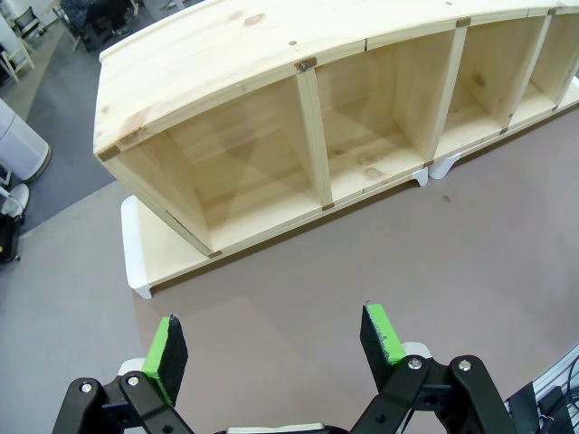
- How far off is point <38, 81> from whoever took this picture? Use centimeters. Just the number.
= 213
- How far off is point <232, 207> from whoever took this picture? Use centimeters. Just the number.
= 53
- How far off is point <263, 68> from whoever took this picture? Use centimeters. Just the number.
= 26
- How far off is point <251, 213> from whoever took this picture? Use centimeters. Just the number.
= 52
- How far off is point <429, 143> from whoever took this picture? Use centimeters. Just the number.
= 46
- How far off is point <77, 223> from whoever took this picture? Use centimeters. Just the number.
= 133
